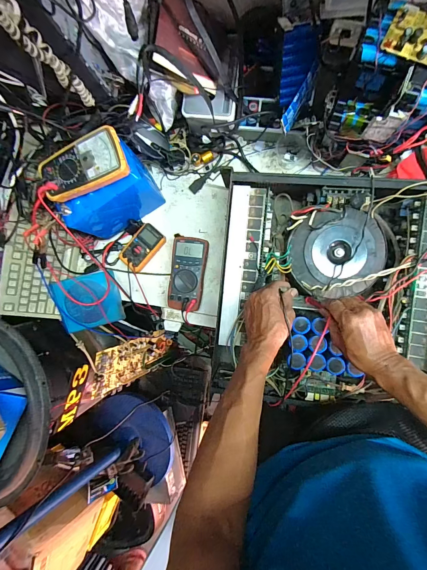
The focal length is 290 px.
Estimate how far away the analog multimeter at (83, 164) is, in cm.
53.4
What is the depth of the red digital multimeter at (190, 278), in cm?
69.2
